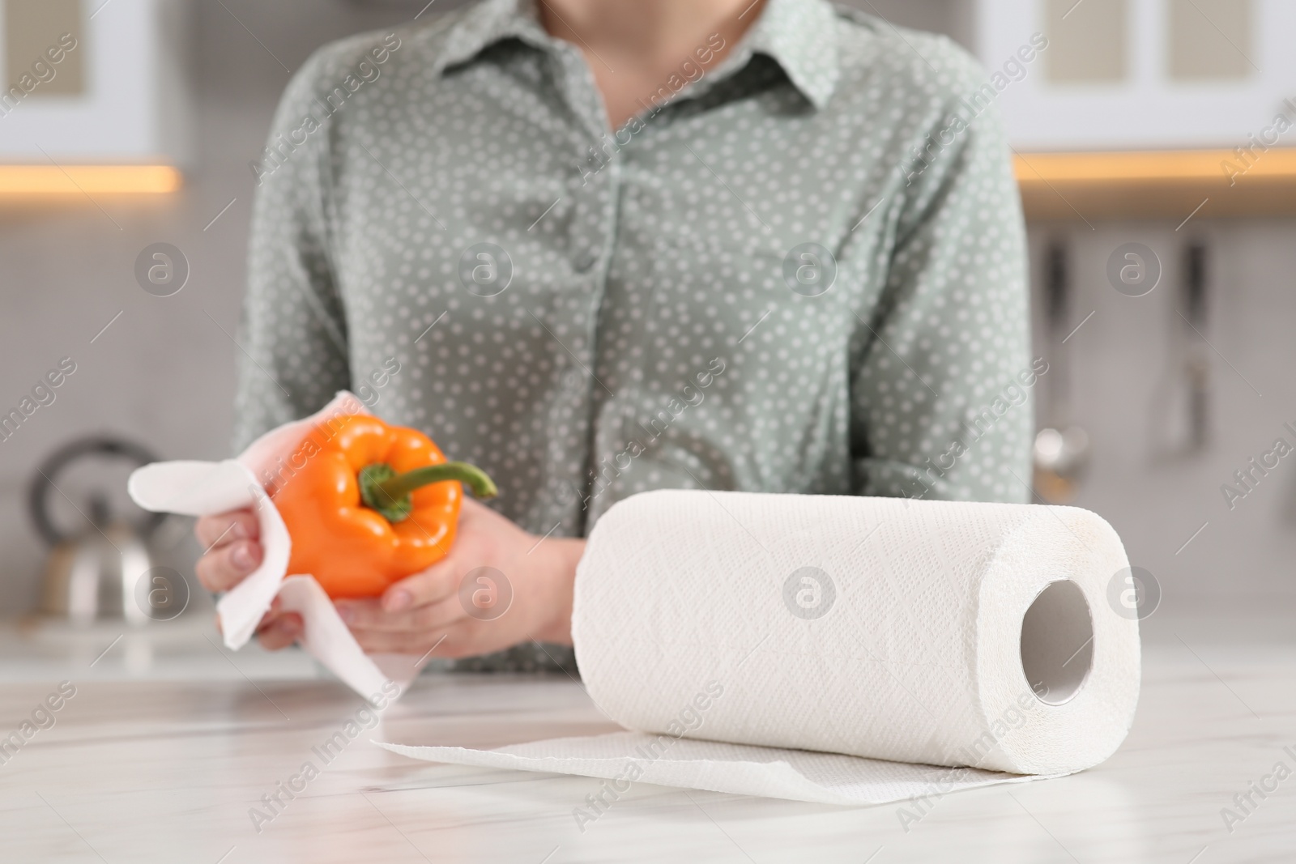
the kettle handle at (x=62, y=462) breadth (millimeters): 133
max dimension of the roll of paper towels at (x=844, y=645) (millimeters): 334
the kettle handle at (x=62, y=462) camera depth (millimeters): 1975
